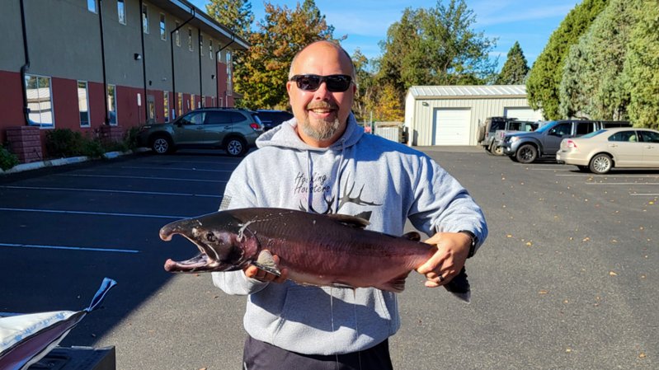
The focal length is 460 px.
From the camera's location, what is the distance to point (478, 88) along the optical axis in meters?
35.3

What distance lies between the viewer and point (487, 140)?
24.9 m

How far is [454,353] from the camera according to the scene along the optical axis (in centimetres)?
377

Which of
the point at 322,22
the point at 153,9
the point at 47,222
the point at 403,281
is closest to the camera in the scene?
the point at 403,281

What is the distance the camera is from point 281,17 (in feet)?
133

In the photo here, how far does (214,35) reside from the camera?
111ft

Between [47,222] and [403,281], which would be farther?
[47,222]

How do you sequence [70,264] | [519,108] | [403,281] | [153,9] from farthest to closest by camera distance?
[519,108] → [153,9] → [70,264] → [403,281]

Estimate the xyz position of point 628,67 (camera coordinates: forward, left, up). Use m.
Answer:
(18.00, -11.60, 4.55)

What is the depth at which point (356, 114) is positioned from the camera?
5494 cm

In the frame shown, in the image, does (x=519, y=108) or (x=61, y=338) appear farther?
(x=519, y=108)

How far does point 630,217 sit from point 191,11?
23.8 meters

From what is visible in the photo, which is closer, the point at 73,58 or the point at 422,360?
the point at 422,360

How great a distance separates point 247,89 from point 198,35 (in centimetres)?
1258

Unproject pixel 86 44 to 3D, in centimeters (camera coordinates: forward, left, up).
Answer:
(1764, 926, 534)

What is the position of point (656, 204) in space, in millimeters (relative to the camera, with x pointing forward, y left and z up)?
(10406, -7335, -445)

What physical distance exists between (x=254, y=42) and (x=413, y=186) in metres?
42.5

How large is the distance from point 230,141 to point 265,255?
17.9 m

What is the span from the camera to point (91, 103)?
17906mm

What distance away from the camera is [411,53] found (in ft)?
180

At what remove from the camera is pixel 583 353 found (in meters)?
3.76

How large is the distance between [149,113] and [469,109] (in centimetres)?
2119

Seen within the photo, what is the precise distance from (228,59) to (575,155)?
30.2 meters
